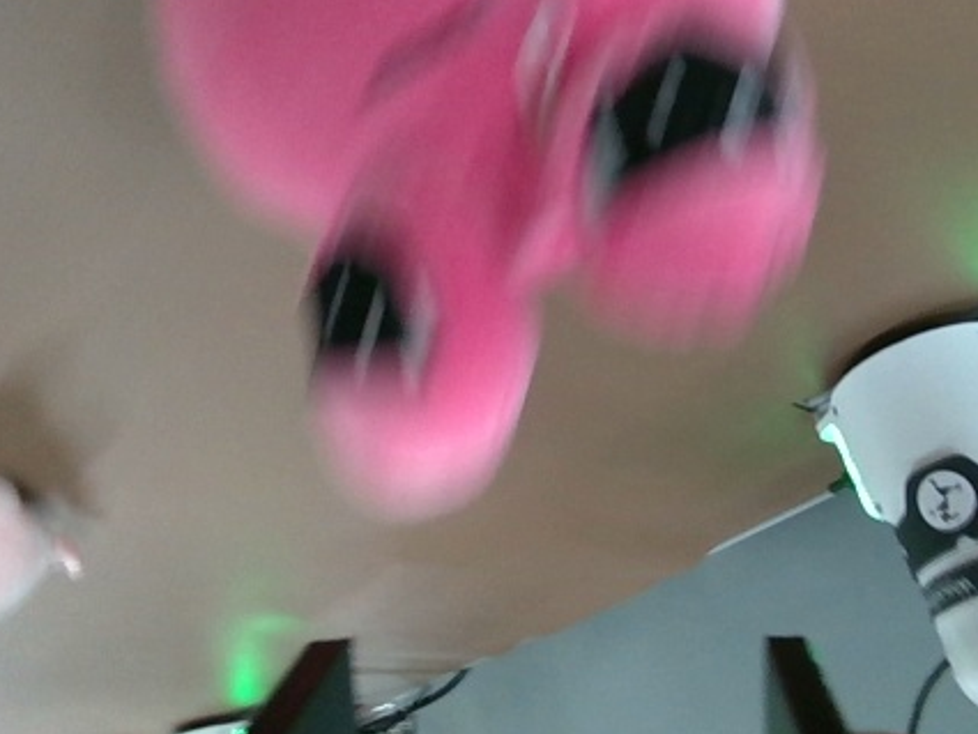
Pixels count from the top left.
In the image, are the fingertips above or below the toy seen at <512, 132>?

below

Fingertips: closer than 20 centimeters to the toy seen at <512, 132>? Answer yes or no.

yes

